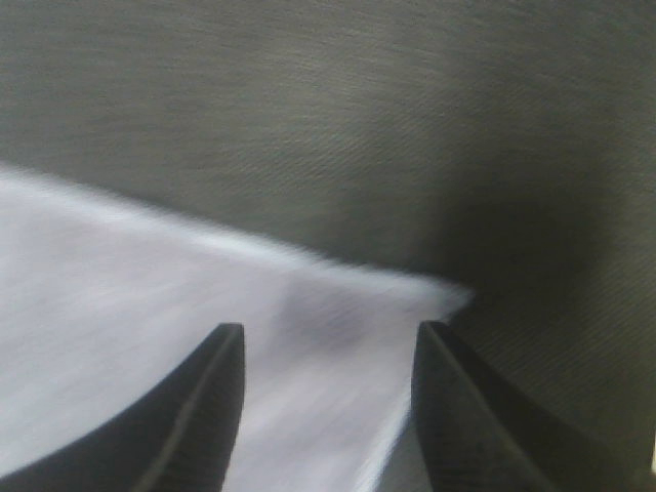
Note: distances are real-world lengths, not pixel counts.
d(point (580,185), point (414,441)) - 9.7 cm.
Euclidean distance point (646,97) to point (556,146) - 3.3 cm.
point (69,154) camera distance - 16.1 cm.
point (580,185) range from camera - 16.5 cm.
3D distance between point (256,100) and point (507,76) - 8.1 cm.
